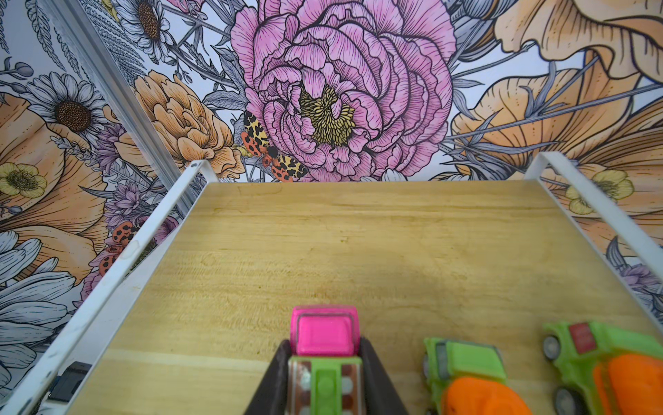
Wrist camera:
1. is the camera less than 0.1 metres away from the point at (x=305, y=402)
Yes.
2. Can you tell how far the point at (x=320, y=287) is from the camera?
It's roughly 145 millimetres from the lens.
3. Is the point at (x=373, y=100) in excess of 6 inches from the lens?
Yes.
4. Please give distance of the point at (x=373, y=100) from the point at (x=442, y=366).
Best guess: 324 millimetres.
